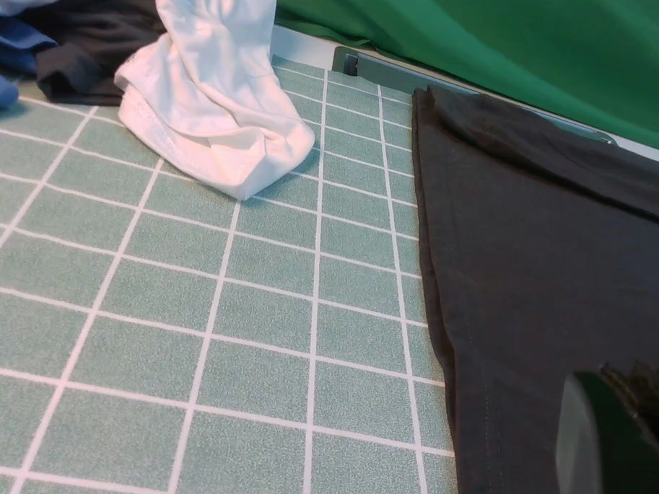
<question>What's the range from the camera to the shirt at x=594, y=260? Report lengths in cm.</question>
<answer>44.6 centimeters.</answer>
<question>What's the range from the camera to the spot at x=345, y=56? Report lengths in cm.</question>
<answer>56.3 centimeters.</answer>
<question>What's the range from the camera to the spot at x=11, y=306? Report lengths in cm.</question>
<answer>26.7 centimeters.</answer>
